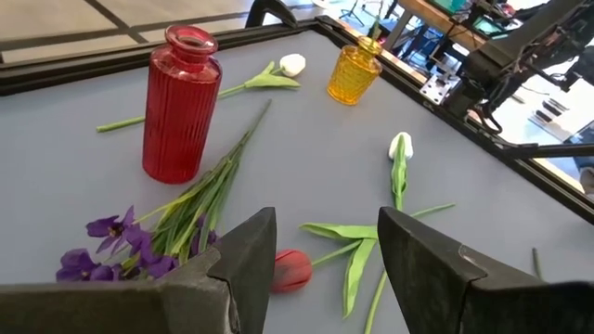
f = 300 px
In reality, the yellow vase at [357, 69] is 7 centimetres wide.
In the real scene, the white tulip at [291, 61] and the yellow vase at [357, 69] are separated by 11 centimetres, point to point.
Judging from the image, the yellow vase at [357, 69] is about 11 centimetres long.
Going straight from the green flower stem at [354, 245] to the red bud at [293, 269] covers 9 centimetres.
